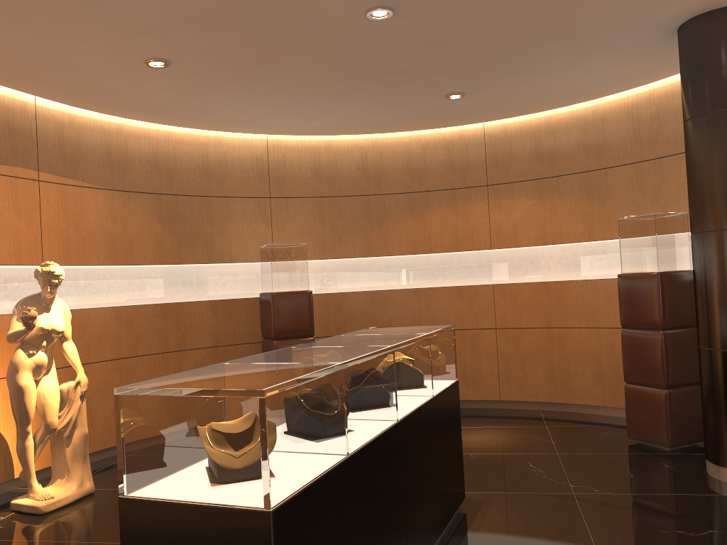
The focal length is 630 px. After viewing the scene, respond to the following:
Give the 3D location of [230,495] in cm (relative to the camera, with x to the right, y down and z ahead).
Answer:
(-42, 71, 200)

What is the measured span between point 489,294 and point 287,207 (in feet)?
8.42

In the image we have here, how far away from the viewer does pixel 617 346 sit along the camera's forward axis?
21.4 feet

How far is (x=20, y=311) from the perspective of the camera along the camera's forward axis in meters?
4.67

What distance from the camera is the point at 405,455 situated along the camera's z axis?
10.3ft

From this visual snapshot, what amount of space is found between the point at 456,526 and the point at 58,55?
426 centimetres

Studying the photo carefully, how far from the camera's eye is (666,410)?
5.22 metres

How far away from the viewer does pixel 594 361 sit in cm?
670

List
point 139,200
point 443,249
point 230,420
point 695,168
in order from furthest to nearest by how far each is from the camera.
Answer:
point 443,249
point 139,200
point 695,168
point 230,420

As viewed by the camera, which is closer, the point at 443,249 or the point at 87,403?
the point at 87,403

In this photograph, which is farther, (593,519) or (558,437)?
(558,437)

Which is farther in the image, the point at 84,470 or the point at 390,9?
the point at 84,470

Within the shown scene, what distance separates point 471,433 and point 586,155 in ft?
10.4

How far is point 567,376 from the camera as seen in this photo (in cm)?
689

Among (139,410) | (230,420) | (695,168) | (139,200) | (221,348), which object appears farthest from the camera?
(221,348)

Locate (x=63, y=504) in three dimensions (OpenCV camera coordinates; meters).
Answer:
(-2.23, 1.72, 4.67)

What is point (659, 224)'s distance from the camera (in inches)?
208

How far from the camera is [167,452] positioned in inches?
82.3

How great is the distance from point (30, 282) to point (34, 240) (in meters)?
0.37

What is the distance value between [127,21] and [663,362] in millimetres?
4804

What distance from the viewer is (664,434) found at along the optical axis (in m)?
5.24

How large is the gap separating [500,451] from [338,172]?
3745 millimetres

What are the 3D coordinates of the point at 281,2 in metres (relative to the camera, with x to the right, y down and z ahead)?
(-0.51, -1.68, 3.91)
